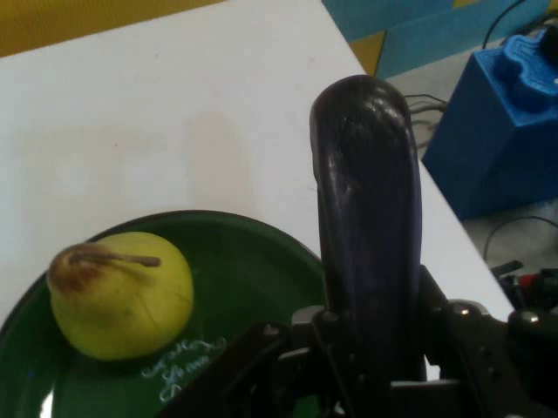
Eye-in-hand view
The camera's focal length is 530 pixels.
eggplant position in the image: x=370, y=226
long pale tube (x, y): Not found.
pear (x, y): x=123, y=292
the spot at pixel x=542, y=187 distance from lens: 102.3 cm.
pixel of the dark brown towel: Not in the image.
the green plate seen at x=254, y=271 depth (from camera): 35.6 cm.
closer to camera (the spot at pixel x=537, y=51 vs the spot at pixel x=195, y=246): The spot at pixel x=195, y=246.
